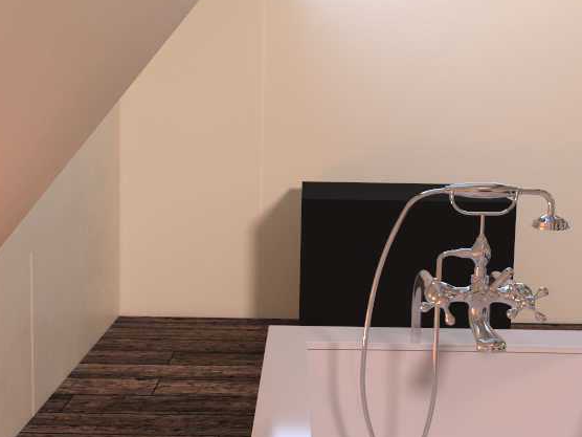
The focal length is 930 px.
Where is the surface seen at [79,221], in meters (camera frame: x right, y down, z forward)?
(-0.91, 0.01, 4.01)

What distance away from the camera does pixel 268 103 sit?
4794 millimetres

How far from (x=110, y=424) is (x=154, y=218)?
5.60 ft

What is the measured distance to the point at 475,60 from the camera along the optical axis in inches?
187

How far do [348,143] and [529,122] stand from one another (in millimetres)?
946

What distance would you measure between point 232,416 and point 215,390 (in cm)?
32

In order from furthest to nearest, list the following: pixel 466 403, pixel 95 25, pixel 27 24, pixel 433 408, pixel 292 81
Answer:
1. pixel 292 81
2. pixel 466 403
3. pixel 433 408
4. pixel 95 25
5. pixel 27 24

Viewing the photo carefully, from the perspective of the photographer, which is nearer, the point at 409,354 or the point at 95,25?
the point at 95,25

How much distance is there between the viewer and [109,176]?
182 inches

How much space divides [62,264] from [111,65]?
1.91m

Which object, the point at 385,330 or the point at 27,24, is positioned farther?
the point at 385,330

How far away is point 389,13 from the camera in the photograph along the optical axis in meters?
4.73

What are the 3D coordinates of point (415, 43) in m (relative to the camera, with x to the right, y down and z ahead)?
(0.64, -0.90, 4.75)

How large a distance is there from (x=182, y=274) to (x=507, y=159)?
1.81 meters

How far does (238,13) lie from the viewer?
4.74m

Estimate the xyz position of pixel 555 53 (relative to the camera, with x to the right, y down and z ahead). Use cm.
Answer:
(136, -85, 474)

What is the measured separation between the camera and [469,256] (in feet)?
5.88

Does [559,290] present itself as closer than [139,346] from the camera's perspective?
No

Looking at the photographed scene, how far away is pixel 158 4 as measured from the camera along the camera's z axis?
1.97 m

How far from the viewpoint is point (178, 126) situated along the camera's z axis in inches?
190

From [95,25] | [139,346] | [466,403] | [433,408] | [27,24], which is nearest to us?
[27,24]

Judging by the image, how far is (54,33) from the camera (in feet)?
4.77

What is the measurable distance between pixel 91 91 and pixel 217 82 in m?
2.80
